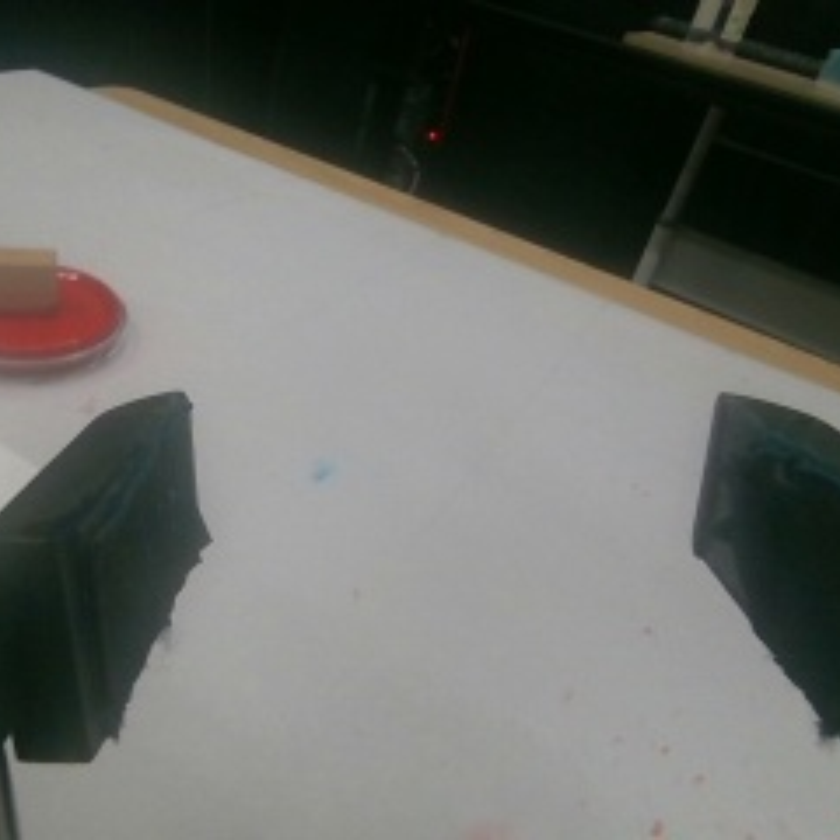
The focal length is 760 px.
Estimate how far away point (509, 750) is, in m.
0.210
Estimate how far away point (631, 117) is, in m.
1.567
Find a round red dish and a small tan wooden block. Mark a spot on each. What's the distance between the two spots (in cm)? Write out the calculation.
Round red dish: at (26, 341), depth ≈ 30.0 cm
Small tan wooden block: at (8, 274), depth ≈ 30.4 cm
Gap in the image plane ≈ 2.9 cm
Depth gap = 30.4 - 30.0 = 0.4 cm
Straight-line distance = √(gap in the image plane² + depth gap²) = √(2.9² + 0.4²) = 2.9 cm
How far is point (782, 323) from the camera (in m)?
1.525
